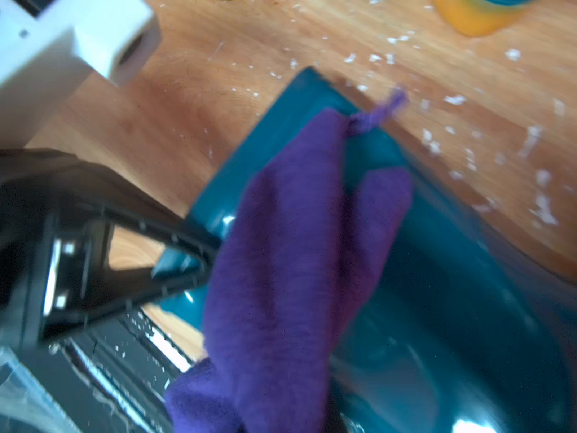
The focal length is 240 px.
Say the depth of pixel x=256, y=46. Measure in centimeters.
20.4 centimeters.

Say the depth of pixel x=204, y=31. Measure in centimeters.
21.6 centimeters.

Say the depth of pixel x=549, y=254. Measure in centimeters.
15.2 centimeters.

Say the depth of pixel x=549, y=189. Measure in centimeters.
15.3 centimeters.

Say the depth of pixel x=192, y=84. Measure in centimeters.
21.6 centimeters.

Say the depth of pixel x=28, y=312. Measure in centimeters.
10.0 centimeters.

